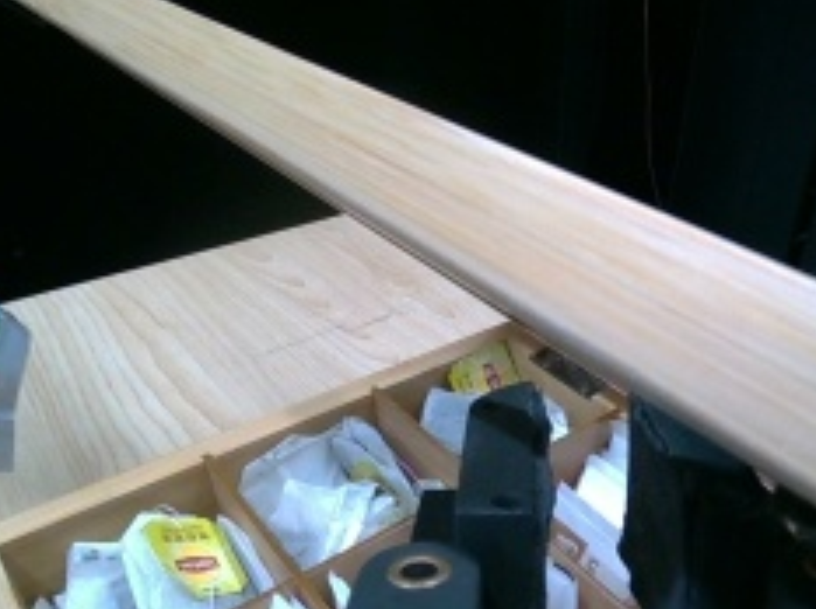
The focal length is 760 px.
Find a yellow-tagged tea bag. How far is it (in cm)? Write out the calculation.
Location: (190, 544)
Edge pixels: (170, 569), (227, 540)
Apparent size = sqrt((227 - 170)**2 + (569 - 540)**2) = 64 px
Real size ~ 2.1 cm
Distance = focal length * real size / apparent size = 760 * 2.1 / 64 = 24.9 cm
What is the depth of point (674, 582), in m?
0.081
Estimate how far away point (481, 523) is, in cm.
7.6
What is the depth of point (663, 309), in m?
0.067
